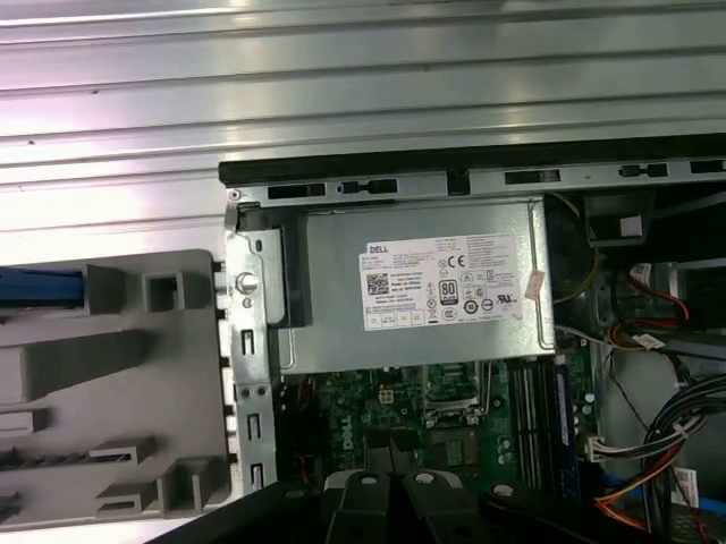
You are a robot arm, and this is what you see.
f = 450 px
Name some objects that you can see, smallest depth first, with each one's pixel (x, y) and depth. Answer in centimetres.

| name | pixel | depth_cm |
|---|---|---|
| blue plastic object | [18, 287] | 26.6 |
| black cable bundle | [700, 400] | 30.3 |
| green motherboard | [461, 415] | 35.6 |
| gray plastic tool tray | [111, 405] | 35.9 |

